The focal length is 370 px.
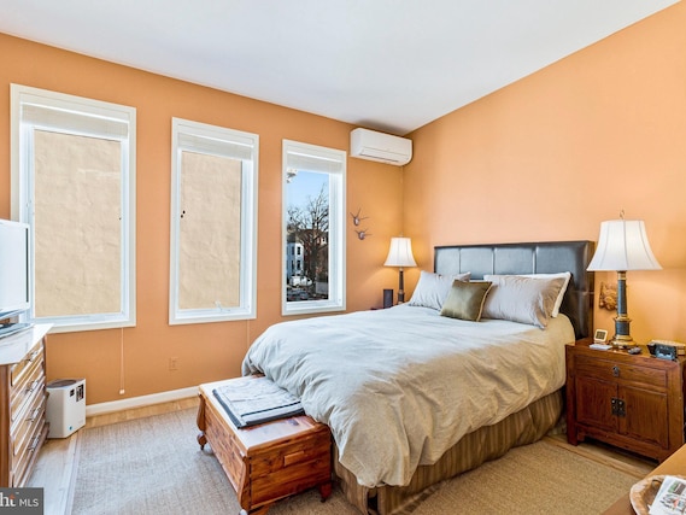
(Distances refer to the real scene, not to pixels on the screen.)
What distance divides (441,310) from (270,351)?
57.9 inches

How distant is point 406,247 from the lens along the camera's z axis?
4384mm

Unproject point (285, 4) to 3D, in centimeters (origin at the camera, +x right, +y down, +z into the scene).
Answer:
(-37, -164, 240)

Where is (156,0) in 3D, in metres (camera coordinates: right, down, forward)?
(-1.19, -1.63, 2.36)

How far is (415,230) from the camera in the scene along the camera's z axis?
15.1 ft

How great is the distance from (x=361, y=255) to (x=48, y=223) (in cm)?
297

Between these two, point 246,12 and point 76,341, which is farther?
point 76,341

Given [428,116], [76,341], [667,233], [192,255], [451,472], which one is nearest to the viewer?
[451,472]

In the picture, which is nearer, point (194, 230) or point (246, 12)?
point (246, 12)

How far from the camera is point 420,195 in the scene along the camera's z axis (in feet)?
14.9

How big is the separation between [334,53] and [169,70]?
4.81 ft

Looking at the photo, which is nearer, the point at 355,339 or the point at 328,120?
the point at 355,339

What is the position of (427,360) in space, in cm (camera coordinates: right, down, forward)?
(45, 54, 195)

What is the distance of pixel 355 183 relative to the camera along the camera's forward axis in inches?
173

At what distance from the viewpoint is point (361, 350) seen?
208 cm

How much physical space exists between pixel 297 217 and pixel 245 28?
6.22 ft

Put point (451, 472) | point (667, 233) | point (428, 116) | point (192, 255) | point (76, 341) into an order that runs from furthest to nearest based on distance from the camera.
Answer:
1. point (428, 116)
2. point (192, 255)
3. point (76, 341)
4. point (667, 233)
5. point (451, 472)

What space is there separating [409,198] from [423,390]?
3242 millimetres

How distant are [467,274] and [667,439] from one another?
179 centimetres

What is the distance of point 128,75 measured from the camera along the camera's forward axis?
3147 millimetres

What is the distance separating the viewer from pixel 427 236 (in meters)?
4.41

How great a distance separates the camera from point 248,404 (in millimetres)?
2034

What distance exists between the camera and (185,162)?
347 cm
